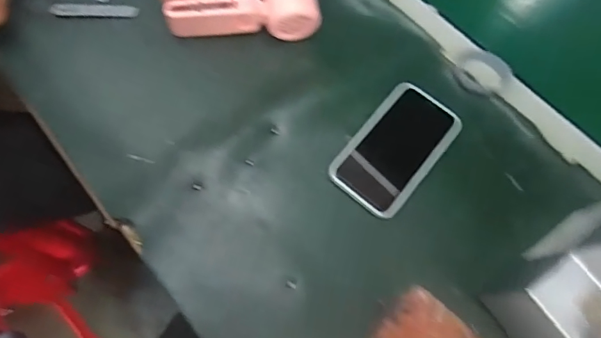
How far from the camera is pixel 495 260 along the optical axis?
0.48 meters

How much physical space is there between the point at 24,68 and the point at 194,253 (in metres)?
0.28

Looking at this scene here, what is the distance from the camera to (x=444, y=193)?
18.91 inches

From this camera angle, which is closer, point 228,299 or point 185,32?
point 228,299

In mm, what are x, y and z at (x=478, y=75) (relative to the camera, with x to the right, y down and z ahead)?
(201, -108, 539)

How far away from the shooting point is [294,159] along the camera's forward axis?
0.48m

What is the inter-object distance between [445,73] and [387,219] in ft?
0.58

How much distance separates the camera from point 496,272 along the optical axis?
1.558 ft

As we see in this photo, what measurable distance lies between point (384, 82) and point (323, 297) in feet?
0.79

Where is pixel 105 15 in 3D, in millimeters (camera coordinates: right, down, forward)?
(-229, -181, 496)

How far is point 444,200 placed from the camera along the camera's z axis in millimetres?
480

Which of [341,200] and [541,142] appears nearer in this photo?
[341,200]

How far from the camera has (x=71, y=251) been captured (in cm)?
106.3

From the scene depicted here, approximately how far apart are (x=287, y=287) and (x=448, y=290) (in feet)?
0.50

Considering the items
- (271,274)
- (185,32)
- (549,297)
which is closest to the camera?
(549,297)

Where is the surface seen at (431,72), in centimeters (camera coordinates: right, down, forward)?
(14.1, -10.7, 50.9)

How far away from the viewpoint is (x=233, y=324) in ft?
1.35

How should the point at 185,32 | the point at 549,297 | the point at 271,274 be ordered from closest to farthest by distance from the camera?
the point at 549,297
the point at 271,274
the point at 185,32

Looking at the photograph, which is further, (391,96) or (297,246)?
(391,96)

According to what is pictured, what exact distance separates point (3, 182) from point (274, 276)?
42.2 centimetres

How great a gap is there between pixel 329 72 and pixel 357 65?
0.104ft

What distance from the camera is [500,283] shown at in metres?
0.47

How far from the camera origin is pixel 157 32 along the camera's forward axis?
502 mm
